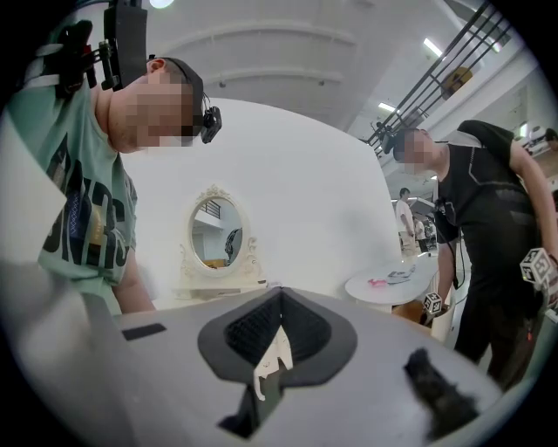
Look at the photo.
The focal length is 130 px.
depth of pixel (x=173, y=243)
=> The camera is 90.5 centimetres from pixel (x=173, y=243).
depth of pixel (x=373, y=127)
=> The camera is 351.9 centimetres from pixel (x=373, y=127).
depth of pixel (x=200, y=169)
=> The camera is 102.1 centimetres from pixel (x=200, y=169).
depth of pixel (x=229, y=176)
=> The camera is 103.4 centimetres from pixel (x=229, y=176).
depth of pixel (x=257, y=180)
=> The camera is 105.3 centimetres from pixel (x=257, y=180).
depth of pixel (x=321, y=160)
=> The camera is 115.7 centimetres from pixel (x=321, y=160).
